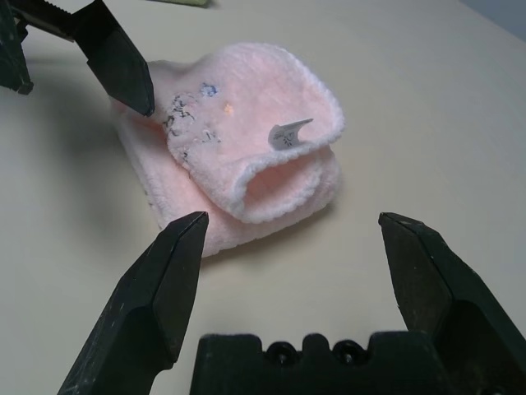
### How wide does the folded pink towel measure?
15.5cm

